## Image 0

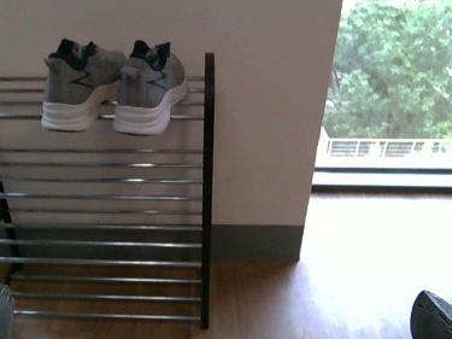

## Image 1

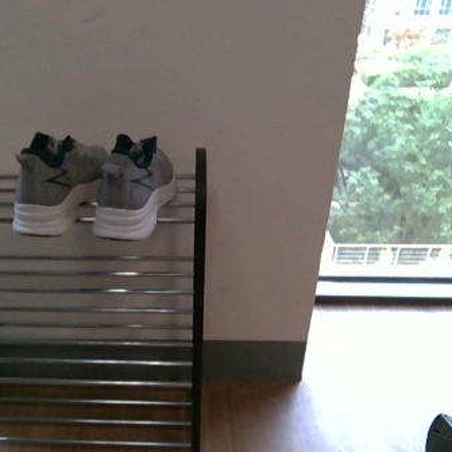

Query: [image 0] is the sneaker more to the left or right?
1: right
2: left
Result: 2
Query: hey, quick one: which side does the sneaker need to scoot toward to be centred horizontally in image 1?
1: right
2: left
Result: 1
